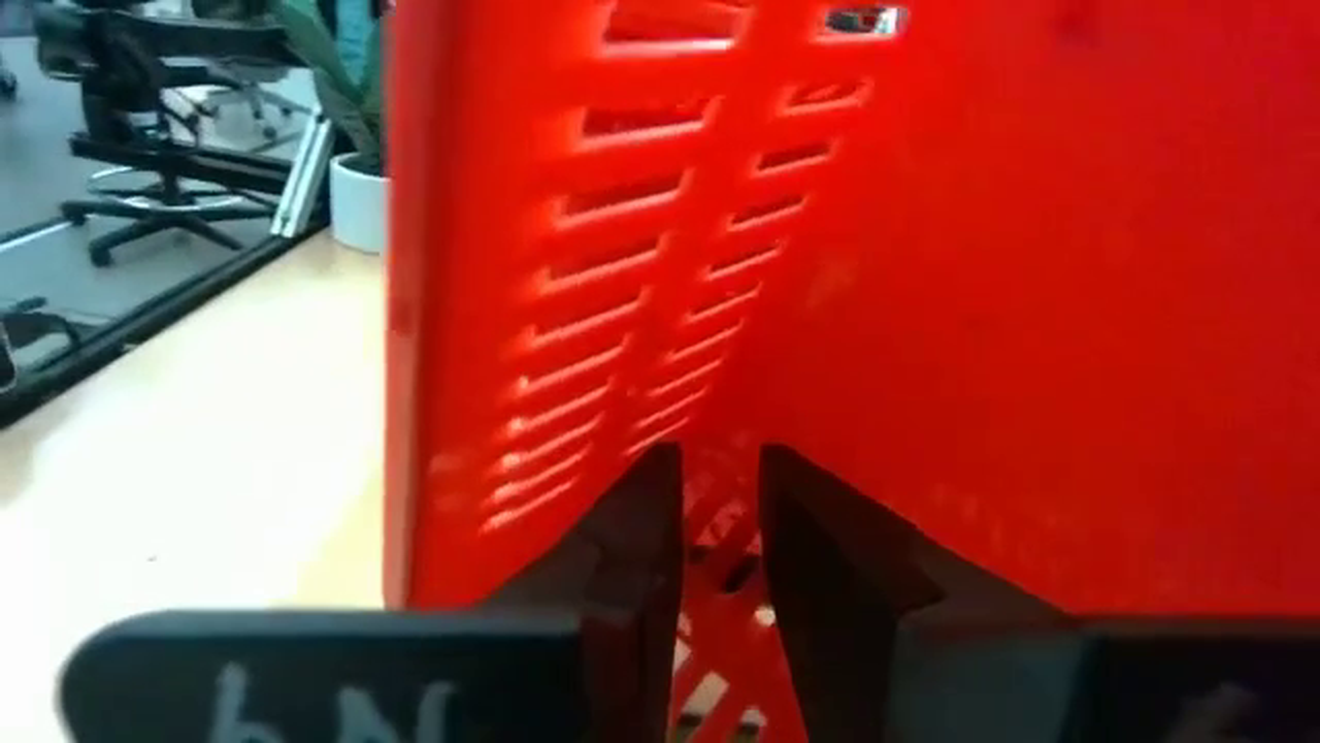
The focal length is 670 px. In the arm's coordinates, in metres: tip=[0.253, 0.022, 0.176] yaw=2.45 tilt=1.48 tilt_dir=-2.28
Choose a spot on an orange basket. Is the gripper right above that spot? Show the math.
Orange basket: pixel (904, 265)
Spot straight below the gripper: below the image
Error right in the image ≈ 0.034 m
Error up in the image ≈ 0.042 m
Image right, in the arm's axes = (cos(yaw), sin(yaw)) = (cos(2.45), sin(2.45)) = (-0.770, 0.638)
Image up, in the arm's axes = (-sin(yaw), cos(yaw)) = (-0.638, -0.770)
Move = error right × image right + error up × image up = 0.034 × (-0.770, 0.638) + 0.042 × (-0.638, -0.770) = (-0.053, -0.011) m
Goal = tip + move = (0.253, 0.022) + (-0.053, -0.011) = (0.200, 0.011) m
Length of the move = √((-0.053)² + (-0.011)²) = 0.054 m
Lined up (within 0.02 m)? 0.054 ≥ 0.02, so no
